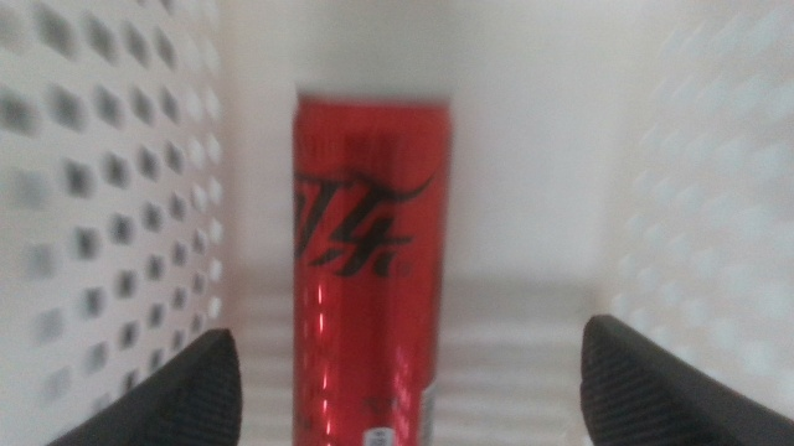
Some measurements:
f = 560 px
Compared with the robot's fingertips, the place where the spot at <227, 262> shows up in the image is higher.
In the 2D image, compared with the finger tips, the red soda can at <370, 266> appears higher.
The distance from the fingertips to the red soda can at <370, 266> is 5 centimeters.
